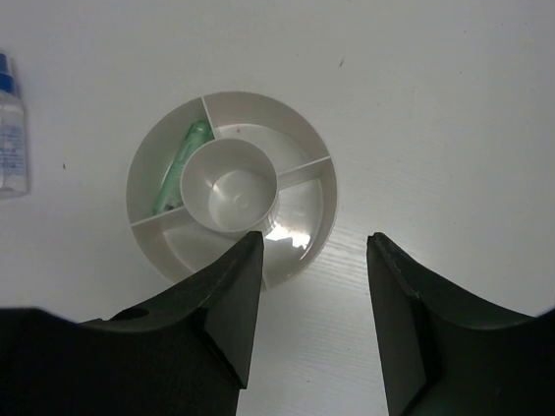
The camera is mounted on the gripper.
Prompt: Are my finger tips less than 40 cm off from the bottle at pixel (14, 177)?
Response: yes

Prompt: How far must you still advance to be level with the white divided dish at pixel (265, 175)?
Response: It's 9.2 cm.

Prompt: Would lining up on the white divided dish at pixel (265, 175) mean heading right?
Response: no

